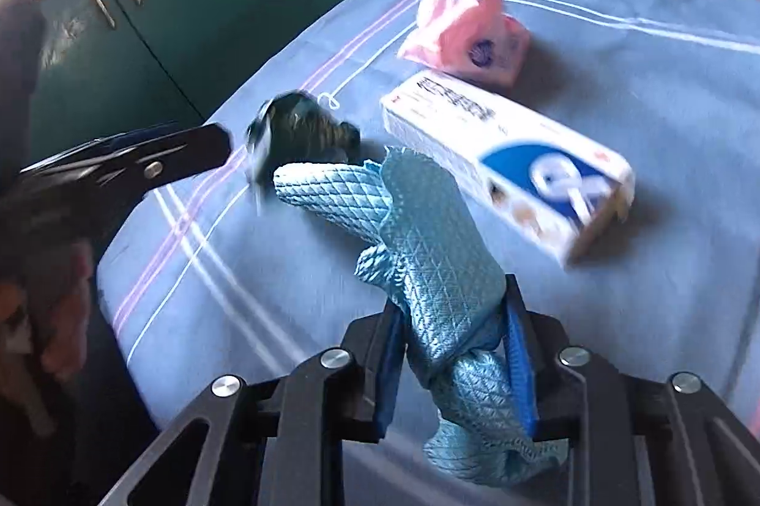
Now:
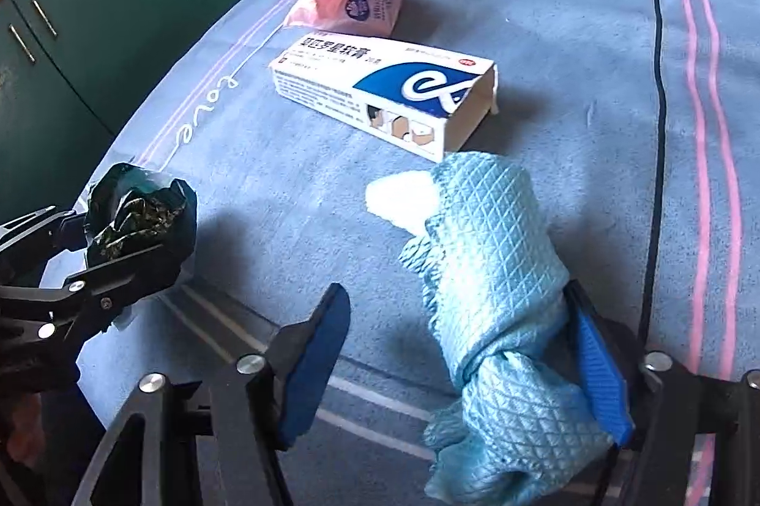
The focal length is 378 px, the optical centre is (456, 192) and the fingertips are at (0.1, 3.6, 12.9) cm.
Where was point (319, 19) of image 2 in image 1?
[441, 63]
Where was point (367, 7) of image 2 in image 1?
[491, 53]
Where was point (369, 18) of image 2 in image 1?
[493, 66]
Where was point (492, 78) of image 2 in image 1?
[629, 188]
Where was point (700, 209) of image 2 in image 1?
out of view
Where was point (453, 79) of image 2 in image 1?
[586, 176]
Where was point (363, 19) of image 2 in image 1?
[486, 67]
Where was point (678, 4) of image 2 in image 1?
out of view
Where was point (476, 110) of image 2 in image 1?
[605, 216]
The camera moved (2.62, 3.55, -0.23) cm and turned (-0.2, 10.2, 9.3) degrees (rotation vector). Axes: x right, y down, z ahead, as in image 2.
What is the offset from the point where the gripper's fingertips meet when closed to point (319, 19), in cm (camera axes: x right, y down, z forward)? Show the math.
Match in image 1: (441, 63)
Lens distortion: too large to triangulate
Depth: about 19.4 cm
Right of the camera: about -8.0 cm
Down from the camera: about -10.1 cm
From the fingertips = (right, down, depth) - fingertips = (-8.0, -10.1, 19.4) - (0.1, 3.6, 12.9) = (-8.1, -13.7, 6.5) cm
Would the fingertips close on that exact spot? no
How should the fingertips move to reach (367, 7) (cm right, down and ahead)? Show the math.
Match in image 1: (491, 53)
Lens distortion: too large to triangulate
Depth: about 21.1 cm
Right of the camera: about -5.6 cm
Down from the camera: about -11.6 cm
From the fingertips = (right, down, depth) - fingertips = (-5.6, -11.6, 21.1) - (0.1, 3.6, 12.9) = (-5.7, -15.2, 8.2) cm
Would the fingertips close on that exact spot? no
